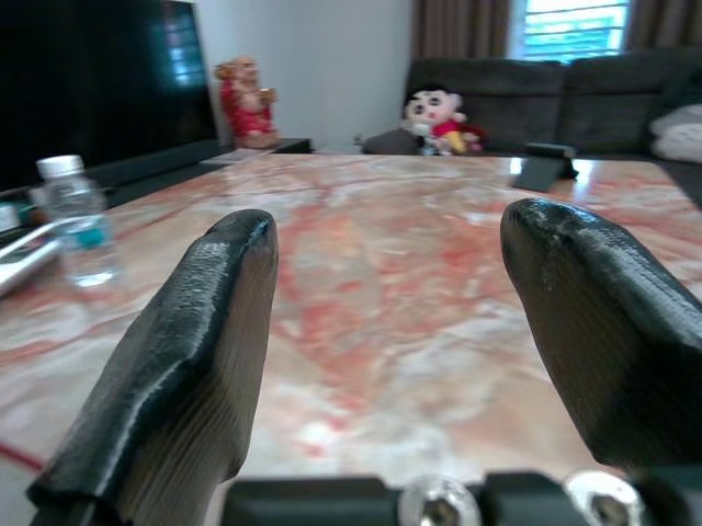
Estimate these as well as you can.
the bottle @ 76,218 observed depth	46.3 centimetres.
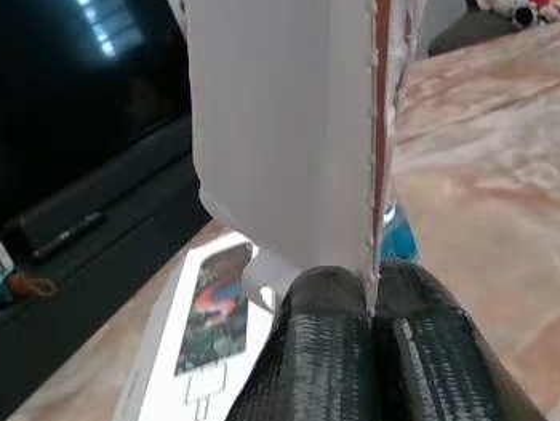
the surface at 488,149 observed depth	50.7 centimetres.
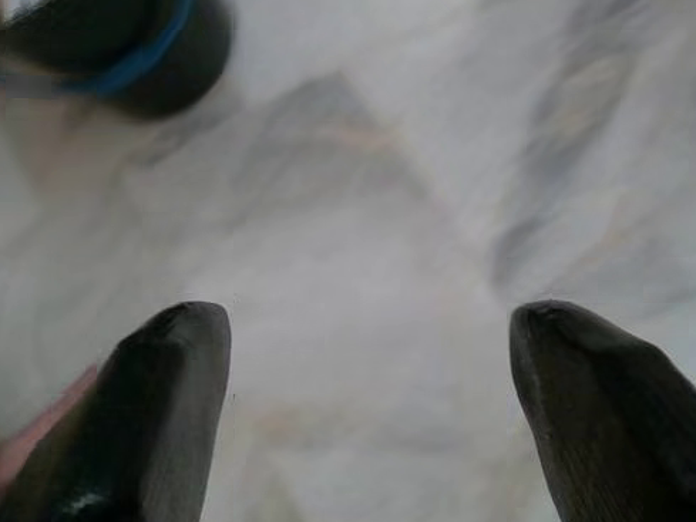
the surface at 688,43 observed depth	73.4 centimetres.
